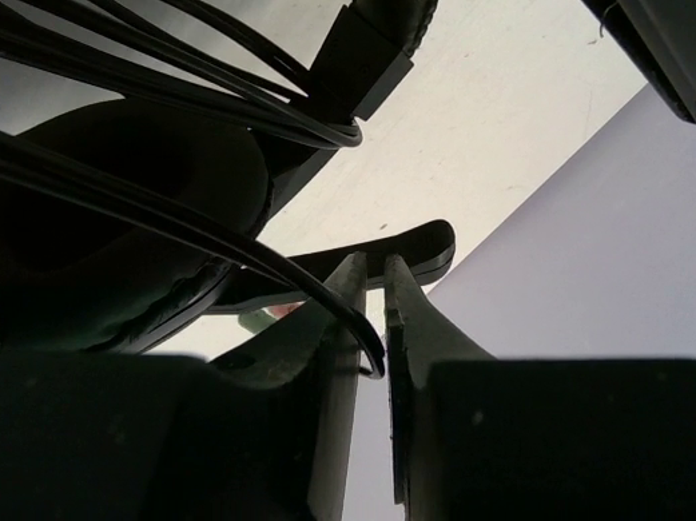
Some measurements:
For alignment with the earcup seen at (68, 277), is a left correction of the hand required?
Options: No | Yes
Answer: Yes
